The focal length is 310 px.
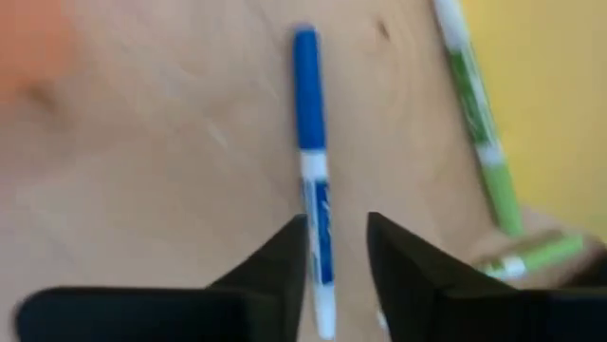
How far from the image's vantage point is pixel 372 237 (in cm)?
9.7

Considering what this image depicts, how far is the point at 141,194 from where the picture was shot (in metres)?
0.120

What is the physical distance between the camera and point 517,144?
0.567 ft

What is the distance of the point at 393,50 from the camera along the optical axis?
14.0cm

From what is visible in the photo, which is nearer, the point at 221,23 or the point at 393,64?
the point at 221,23

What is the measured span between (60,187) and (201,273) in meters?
0.063

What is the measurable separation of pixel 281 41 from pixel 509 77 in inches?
4.91

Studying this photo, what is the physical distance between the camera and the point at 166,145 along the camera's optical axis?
0.391 feet

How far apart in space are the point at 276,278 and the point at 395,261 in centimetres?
3.3

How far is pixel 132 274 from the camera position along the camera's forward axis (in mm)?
124

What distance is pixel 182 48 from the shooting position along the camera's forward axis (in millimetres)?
115

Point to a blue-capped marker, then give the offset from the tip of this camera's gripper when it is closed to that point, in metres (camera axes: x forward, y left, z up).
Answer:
[308,142], offset (0.021, 0.009, 0.031)

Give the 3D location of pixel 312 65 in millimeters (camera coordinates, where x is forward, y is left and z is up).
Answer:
(125, -3, 44)

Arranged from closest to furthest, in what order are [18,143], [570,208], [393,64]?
[18,143] < [393,64] < [570,208]

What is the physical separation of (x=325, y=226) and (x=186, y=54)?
0.089 meters

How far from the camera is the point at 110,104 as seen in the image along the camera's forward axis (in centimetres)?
11.1

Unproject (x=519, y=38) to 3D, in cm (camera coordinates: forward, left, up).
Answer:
(15.9, -11.2, 7.0)
